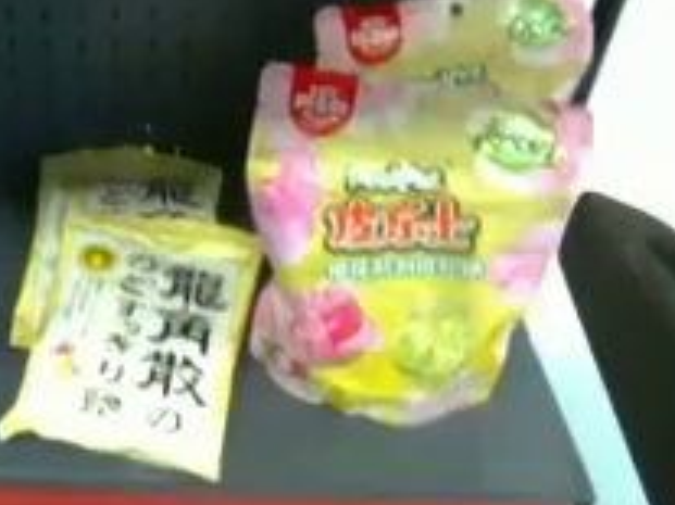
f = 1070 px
(1) Depth to the spot at pixel (392, 187), please. In centimetres, please.
Solution: Roughly 60.2 centimeters
(2) Depth to the spot at pixel (389, 47), please. In centimetres, please.
Solution: Roughly 64.3 centimeters
(3) Depth to the spot at pixel (167, 428), please. In centimetres, please.
Solution: Roughly 62.1 centimeters
(4) Depth to the spot at pixel (220, 304), please. In centimetres, please.
Solution: Roughly 69.0 centimeters
(5) Depth to the spot at pixel (448, 425), please. In centimetres, please.
Solution: Roughly 68.6 centimeters
